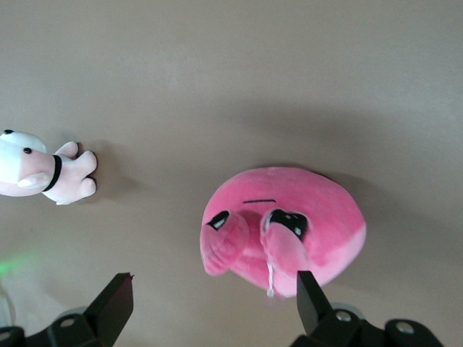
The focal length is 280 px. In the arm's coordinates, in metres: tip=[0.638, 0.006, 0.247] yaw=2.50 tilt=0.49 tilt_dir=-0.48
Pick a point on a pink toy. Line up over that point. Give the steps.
Pink toy: pixel (31, 171)
Where the gripper would land: (279, 215)
Offset right in the image ≈ -0.422 m
Offset up in the image ≈ 0.010 m
Image right, in the arm's axes = (cos(yaw), sin(yaw)) = (cos(2.50), sin(2.50)) = (-0.801, 0.598)
Image up, in the arm's axes = (-sin(yaw), cos(yaw)) = (-0.598, -0.801)
Move = offset right × image right + offset up × image up = -0.422 × (-0.801, 0.598) + 0.010 × (-0.598, -0.801) = (0.332, -0.260) m
New position = tip + move = (0.638, 0.006) + (0.332, -0.260) = (0.970, -0.254) m
Length of the move = √(0.332² + (-0.260)²) = 0.422 m
Lined up already (within 0.02 m)? 0.422 ≥ 0.02, so no
